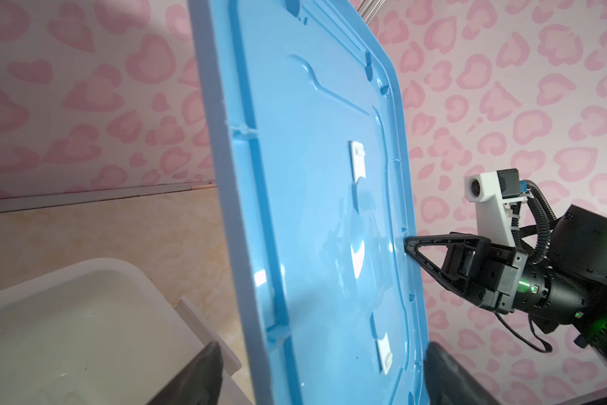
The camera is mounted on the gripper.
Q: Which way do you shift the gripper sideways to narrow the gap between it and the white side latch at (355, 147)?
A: right
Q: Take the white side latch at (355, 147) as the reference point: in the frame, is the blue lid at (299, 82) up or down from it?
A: up
